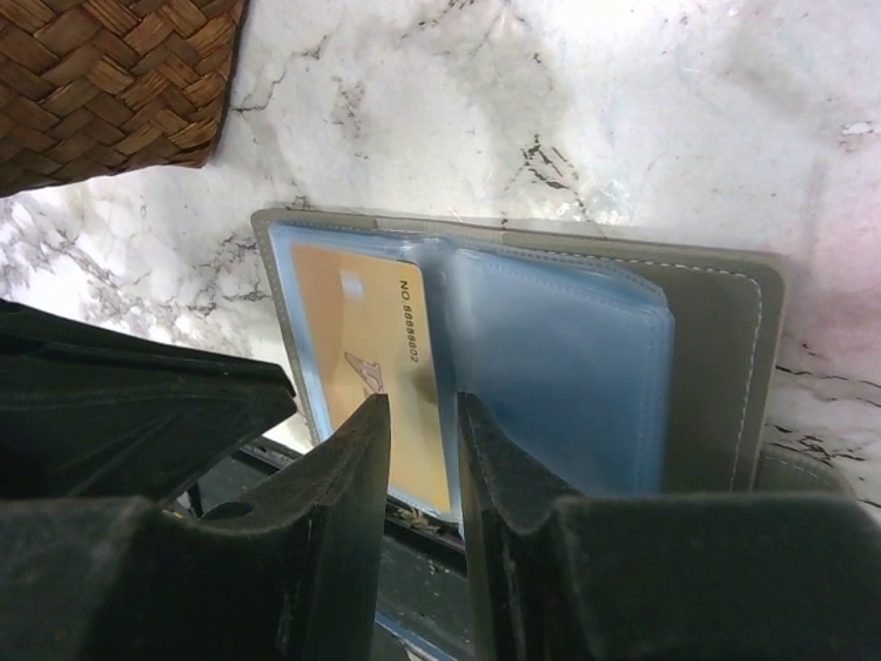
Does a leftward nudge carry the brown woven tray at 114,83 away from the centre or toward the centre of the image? away from the centre
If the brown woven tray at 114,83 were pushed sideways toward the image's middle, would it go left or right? right
